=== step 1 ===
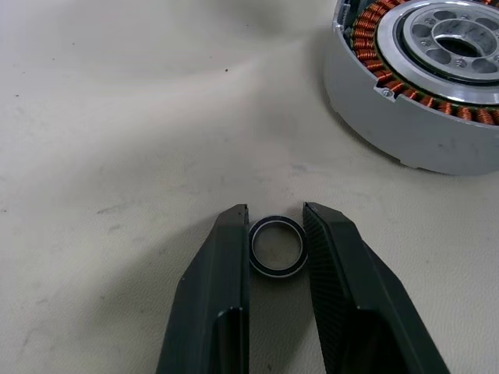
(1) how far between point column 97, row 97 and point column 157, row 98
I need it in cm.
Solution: 2.6 cm
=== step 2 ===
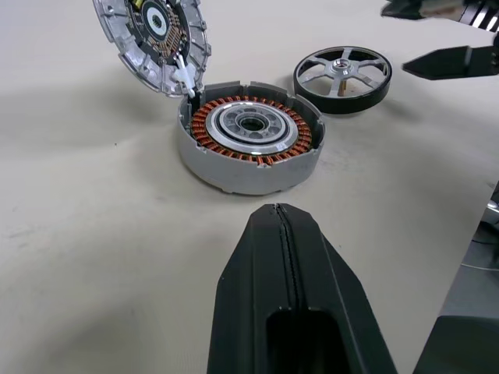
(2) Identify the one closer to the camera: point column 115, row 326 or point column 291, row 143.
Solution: Point column 115, row 326
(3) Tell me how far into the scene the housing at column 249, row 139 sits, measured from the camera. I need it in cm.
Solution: 18.3 cm
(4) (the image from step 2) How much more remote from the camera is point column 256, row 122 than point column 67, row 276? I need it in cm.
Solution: 6.9 cm
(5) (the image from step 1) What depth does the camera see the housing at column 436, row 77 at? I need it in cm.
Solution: 10.4 cm
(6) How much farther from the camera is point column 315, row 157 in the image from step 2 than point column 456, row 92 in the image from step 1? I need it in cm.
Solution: 8.1 cm
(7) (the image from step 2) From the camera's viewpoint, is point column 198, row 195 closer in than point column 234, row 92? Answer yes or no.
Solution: Yes
